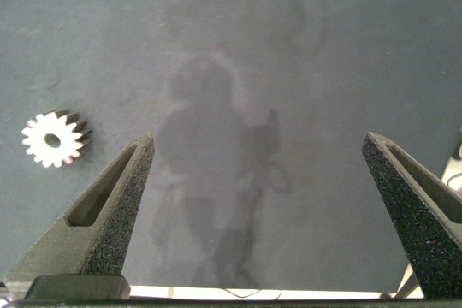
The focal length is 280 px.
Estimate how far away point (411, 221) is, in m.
0.091
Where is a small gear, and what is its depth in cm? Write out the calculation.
Position in the image: (56, 135)
Endpoints: (43, 114), (70, 162)
Size in pixels = sqrt((70 - 43)^2 + (162 - 114)^2) = 55 px
Actual size ≈ 4.9 cm
Depth = focal length * actual size / size in pixels = 280 * 4.9 / 55 = 24.9 cm
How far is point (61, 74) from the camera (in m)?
0.263
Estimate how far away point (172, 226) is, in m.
0.325
